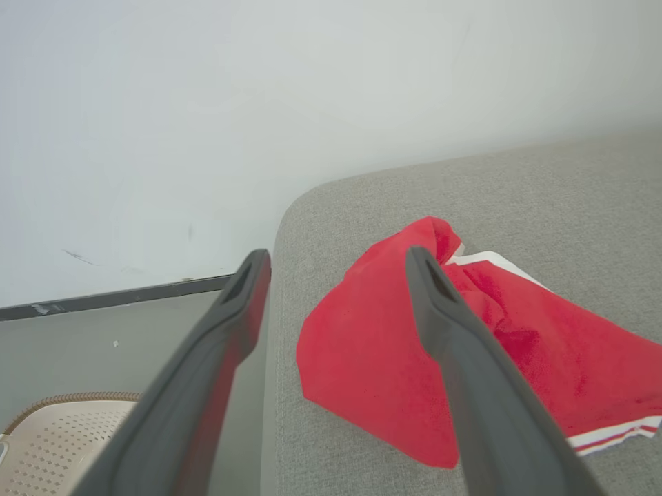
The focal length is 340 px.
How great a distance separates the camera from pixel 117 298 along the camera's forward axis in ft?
2.587

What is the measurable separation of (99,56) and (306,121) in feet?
0.997

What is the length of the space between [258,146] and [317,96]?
0.134 meters

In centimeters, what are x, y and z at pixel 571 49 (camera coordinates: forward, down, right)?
(45.0, -26.6, 32.2)

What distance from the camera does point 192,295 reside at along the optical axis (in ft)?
2.504

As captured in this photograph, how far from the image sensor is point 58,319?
0.770 meters

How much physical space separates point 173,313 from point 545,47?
80.7cm

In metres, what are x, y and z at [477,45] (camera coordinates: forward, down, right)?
(0.449, -0.269, 0.196)

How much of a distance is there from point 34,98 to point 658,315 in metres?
0.790

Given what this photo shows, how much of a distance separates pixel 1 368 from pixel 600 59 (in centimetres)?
124.2

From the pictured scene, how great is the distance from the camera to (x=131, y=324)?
2.418 feet

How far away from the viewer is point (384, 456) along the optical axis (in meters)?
0.209

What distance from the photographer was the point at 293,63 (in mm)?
466

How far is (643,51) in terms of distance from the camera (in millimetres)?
447

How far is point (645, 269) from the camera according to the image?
0.897ft

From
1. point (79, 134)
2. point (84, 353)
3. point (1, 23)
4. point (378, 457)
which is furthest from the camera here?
point (84, 353)

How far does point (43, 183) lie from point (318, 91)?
549mm

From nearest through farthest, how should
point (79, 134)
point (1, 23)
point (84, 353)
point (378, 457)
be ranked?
point (378, 457) < point (1, 23) < point (79, 134) < point (84, 353)

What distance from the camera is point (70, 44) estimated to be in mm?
435

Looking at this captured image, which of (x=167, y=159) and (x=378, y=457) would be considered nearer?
(x=378, y=457)

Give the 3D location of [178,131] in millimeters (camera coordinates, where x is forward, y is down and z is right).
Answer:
(544, -191, -248)

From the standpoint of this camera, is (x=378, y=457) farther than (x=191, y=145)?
No

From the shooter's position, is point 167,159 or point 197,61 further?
point 167,159
